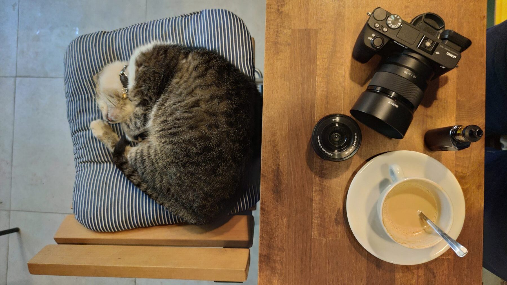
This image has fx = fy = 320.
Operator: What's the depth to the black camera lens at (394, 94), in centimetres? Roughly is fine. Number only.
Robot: 38
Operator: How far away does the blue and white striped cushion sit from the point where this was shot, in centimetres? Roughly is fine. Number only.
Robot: 64
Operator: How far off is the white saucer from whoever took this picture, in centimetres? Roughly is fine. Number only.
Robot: 41
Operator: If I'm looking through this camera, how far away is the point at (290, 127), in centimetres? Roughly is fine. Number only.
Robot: 43
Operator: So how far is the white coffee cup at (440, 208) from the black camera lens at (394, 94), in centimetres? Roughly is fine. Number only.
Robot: 15
